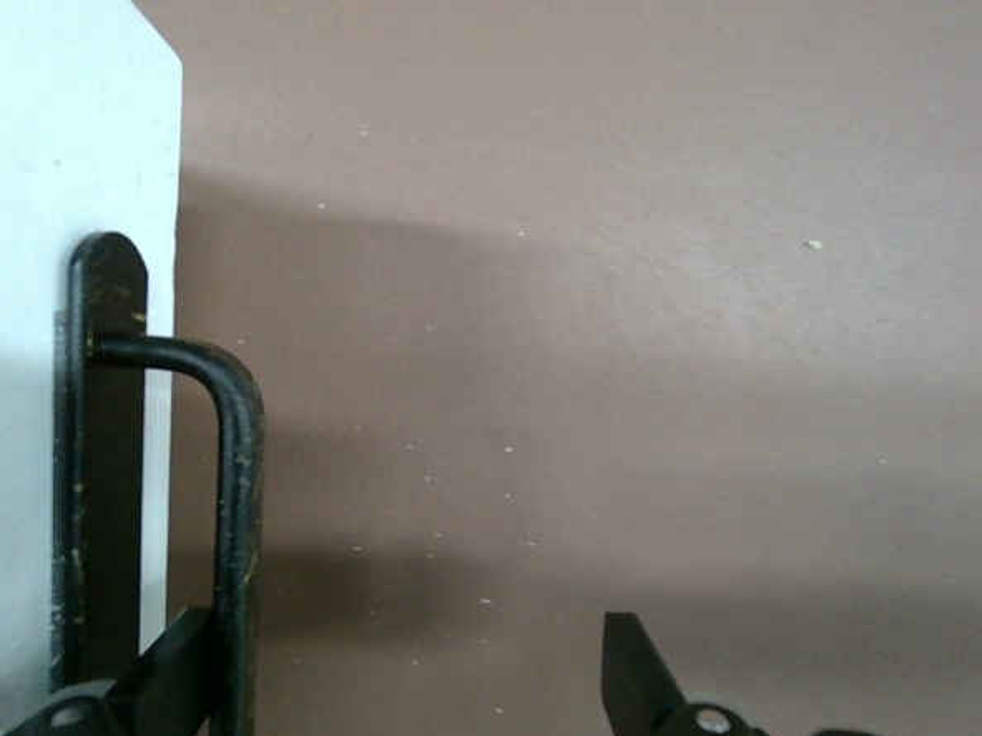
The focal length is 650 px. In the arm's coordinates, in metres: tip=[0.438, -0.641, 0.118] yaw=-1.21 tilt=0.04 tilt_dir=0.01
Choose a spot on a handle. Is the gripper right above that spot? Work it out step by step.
Handle: at (236, 532)
Spot straight below the gripper: (429, 529)
Gap right in the image ~ -0.035 m
Gap up in the image ~ 0.037 m
Image right, in the arm's axes = (cos(yaw), sin(yaw)) = (cos(-1.21), sin(-1.21)) = (0.353, -0.936)
Image up, in the arm's axes = (-sin(yaw), cos(yaw)) = (0.936, 0.353)
Move = gap right * image right + gap up * image up = -0.035 * (0.353, -0.936) + 0.037 * (0.936, 0.353) = (0.022, 0.046) m
Target = tip + move = (0.438, -0.641) + (0.022, 0.046) = (0.460, -0.595) m
Distance to move = sqrt(0.022**2 + 0.046**2) = 0.051 m
Lined up (within 0.02 m)? 0.051 >= 0.02, so no
